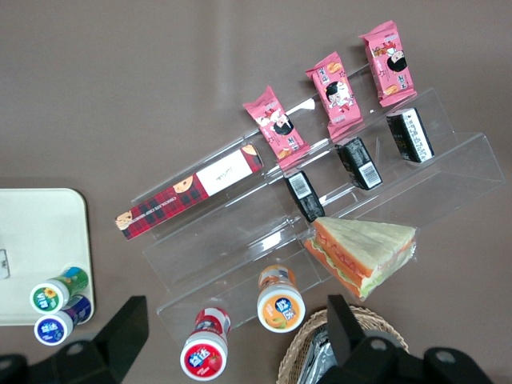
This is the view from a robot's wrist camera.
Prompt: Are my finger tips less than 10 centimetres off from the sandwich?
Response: no

